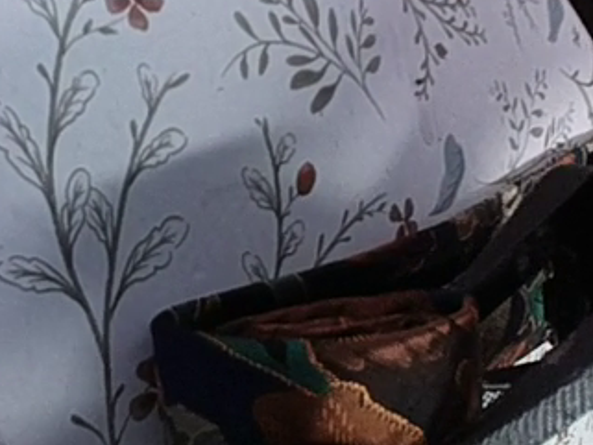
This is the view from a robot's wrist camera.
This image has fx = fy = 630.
Seen from the camera, of point x=348, y=240 and point x=388, y=397 the further one is point x=348, y=240.
The depth of point x=420, y=198 is 176 millimetres.
In the real scene, point x=420, y=198 and point x=10, y=32 are separated by 119 millimetres, point to point.
In the real scene, point x=228, y=375 and point x=348, y=240 are separated by 67 millimetres, point to point.
Measured from the camera, point x=569, y=377 is 98 millimetres away.
